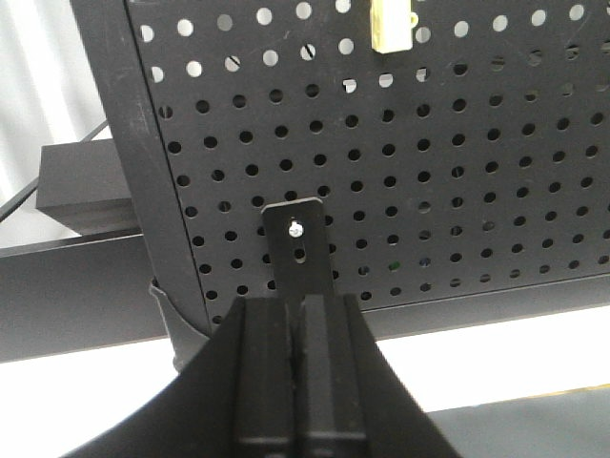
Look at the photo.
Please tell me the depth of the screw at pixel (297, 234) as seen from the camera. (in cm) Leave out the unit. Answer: 22.6
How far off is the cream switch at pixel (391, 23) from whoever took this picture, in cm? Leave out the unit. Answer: 17.4
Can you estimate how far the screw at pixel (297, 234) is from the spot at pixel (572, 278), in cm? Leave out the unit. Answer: 15.1
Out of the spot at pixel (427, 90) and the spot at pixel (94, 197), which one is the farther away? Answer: spot at pixel (94, 197)
